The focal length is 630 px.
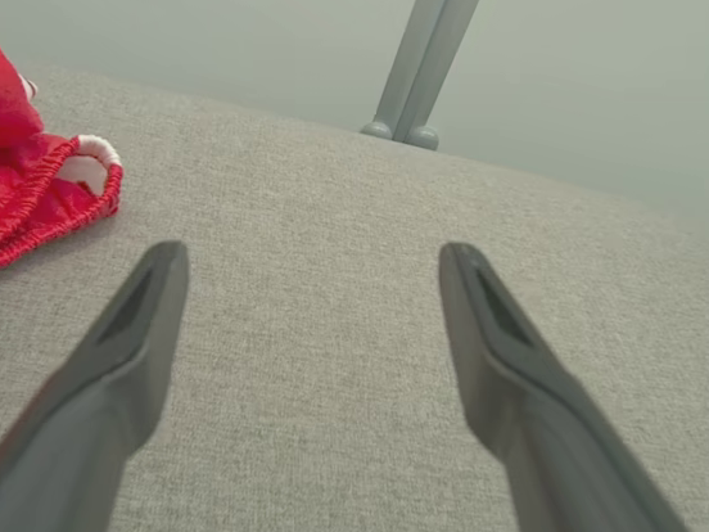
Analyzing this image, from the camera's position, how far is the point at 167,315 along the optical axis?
0.09m

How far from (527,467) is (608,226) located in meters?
0.39

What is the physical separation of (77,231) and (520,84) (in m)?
0.63

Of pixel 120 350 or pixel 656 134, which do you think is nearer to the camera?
pixel 120 350

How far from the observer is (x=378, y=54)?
0.71 metres

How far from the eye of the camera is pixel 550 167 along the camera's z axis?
33.28 inches

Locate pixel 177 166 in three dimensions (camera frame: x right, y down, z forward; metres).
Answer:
(-0.095, -0.053, 0.326)

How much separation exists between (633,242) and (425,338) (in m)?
0.21

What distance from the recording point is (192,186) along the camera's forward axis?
1.031 ft

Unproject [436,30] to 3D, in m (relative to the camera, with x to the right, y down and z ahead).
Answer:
(0.093, -0.269, 0.710)

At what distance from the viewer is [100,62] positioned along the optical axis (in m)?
0.68

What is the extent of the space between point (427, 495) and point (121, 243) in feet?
0.53

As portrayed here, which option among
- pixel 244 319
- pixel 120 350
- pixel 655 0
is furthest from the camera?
pixel 655 0

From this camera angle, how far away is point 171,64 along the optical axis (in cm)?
69.0

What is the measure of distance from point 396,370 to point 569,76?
0.62 m

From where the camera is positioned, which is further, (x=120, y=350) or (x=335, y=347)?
(x=335, y=347)

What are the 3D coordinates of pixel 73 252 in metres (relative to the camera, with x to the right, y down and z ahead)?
(-0.118, -0.006, 0.253)

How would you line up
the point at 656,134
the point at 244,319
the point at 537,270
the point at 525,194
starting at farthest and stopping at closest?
the point at 656,134
the point at 525,194
the point at 537,270
the point at 244,319

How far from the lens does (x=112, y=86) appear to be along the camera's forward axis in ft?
1.29

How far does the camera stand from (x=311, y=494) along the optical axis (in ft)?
0.69

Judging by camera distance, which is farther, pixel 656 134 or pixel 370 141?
pixel 656 134

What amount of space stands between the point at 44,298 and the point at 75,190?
0.06 meters

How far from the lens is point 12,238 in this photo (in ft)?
0.77
